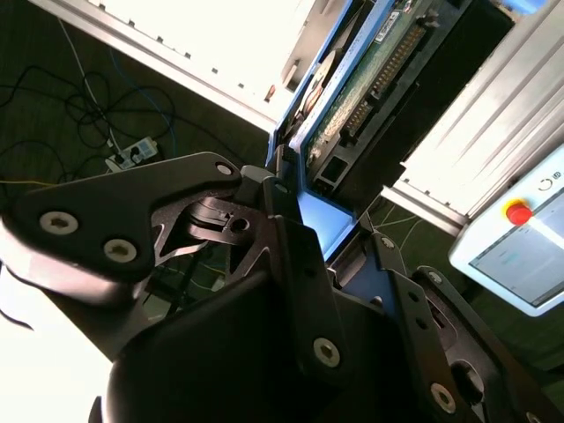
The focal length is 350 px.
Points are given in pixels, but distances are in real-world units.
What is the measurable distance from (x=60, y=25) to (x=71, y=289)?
1.521m

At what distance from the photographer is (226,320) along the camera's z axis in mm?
71

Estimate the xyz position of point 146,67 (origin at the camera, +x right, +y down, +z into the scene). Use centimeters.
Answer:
(-49.2, -52.2, 127.0)

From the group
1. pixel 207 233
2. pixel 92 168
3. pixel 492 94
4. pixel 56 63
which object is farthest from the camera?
pixel 92 168

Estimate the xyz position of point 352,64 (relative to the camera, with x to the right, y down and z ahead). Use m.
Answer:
(0.029, -0.058, 0.138)

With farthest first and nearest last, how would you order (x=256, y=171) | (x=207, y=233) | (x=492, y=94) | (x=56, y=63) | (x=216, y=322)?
1. (x=56, y=63)
2. (x=492, y=94)
3. (x=256, y=171)
4. (x=207, y=233)
5. (x=216, y=322)

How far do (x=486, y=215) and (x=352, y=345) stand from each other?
514 mm

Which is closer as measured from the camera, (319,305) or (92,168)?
(319,305)

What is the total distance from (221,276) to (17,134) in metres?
1.051

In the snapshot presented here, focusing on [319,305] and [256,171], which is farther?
[256,171]

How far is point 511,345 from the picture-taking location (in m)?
1.853

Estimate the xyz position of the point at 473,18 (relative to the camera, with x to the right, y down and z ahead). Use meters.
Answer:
(0.056, -0.056, 0.101)

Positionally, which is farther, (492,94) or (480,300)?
(480,300)

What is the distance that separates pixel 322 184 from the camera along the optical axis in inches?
5.23

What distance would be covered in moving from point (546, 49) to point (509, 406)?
0.501 metres

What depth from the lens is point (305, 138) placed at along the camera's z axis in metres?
0.160

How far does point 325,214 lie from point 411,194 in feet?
1.462

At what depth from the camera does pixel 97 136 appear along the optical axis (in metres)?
1.402

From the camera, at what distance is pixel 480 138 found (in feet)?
1.596

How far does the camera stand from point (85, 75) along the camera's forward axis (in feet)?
4.244

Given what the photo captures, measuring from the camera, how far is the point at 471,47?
104 millimetres

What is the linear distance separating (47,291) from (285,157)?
109 mm

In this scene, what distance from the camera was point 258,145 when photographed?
54.78 inches
